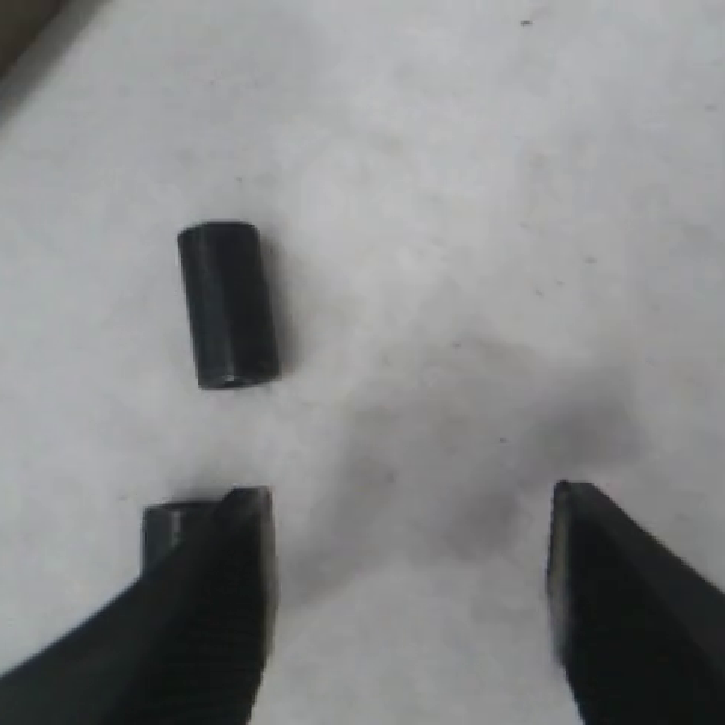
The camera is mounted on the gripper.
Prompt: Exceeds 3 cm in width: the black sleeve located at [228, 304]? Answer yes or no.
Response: no

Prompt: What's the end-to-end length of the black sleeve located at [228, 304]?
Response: Looks like 3.0 cm.

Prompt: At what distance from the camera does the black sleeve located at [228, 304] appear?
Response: It's 13.4 cm away.

